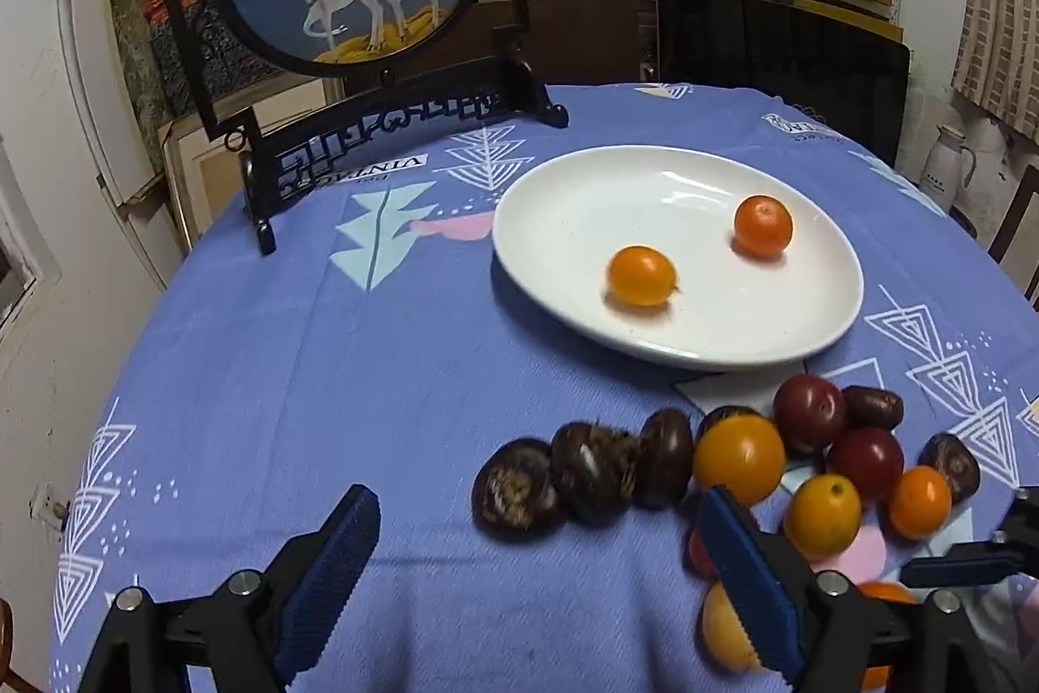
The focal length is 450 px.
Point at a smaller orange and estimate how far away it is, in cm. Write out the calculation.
Pixel: (643, 278)
Opposite edges: (607, 276), (676, 276)
Span in pixels = 676 - 607 = 69 px
Actual span ≈ 3.8 cm
Distance = focal length · actual span / span in pixels = 450 · 3.8 / 69 = 24.8 cm
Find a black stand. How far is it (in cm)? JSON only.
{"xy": [293, 159], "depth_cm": 39.0}
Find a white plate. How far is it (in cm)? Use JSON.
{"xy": [736, 311], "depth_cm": 25.5}
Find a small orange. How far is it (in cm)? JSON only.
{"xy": [741, 450], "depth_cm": 14.8}
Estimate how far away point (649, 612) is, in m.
0.156
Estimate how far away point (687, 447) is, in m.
0.170
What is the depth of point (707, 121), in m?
0.494
